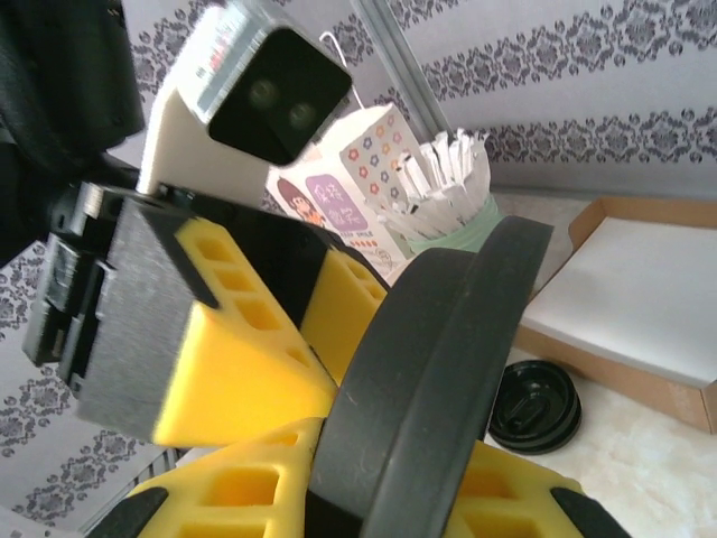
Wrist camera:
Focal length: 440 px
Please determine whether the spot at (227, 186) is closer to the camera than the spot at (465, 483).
No.
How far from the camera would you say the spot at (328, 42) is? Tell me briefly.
From the lens, the spot at (328, 42) is about 0.72 m away.
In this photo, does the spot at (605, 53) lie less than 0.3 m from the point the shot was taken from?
No.
